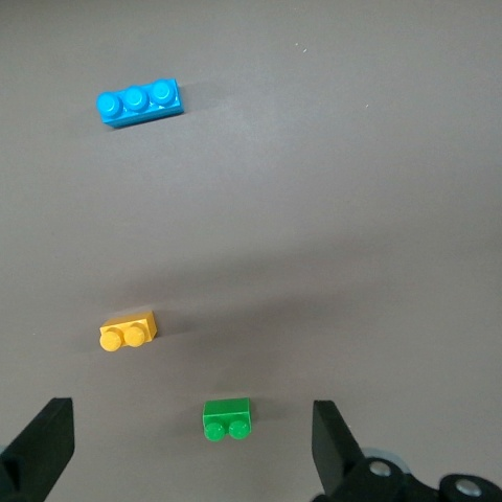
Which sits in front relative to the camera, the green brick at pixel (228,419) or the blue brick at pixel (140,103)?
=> the blue brick
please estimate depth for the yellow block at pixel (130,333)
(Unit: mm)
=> roughly 500 millimeters
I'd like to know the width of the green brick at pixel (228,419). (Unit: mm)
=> roughly 65 millimeters
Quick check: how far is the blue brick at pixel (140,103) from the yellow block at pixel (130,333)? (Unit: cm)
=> roughly 27.3 centimeters
